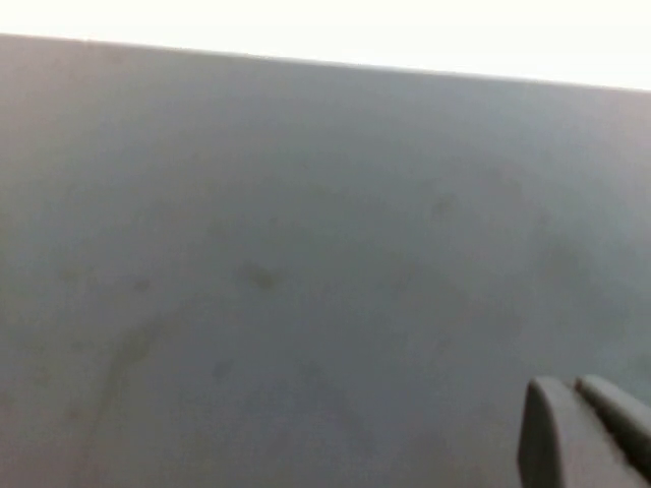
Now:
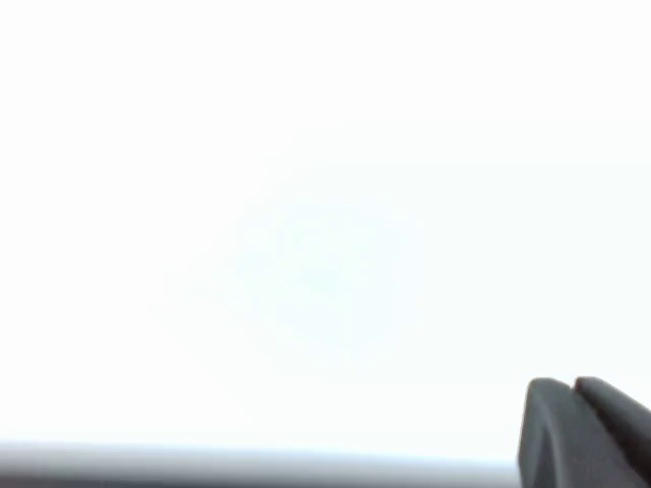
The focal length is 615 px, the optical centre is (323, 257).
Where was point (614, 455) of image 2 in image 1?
on the gripper
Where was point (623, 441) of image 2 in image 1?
on the gripper
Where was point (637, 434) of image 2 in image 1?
on the gripper
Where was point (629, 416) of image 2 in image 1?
on the gripper
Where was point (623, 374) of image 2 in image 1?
out of view
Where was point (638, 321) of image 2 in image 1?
out of view
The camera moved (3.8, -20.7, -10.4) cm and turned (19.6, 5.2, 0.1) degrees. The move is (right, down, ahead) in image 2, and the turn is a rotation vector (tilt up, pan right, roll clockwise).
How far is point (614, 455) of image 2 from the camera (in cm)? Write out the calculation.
Same point in image 1: it moves with the camera, so can't triangulate
Depth: about 8.8 cm
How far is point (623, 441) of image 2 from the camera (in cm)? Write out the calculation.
Same point in image 1: it moves with the camera, so can't triangulate
Depth: about 9.4 cm
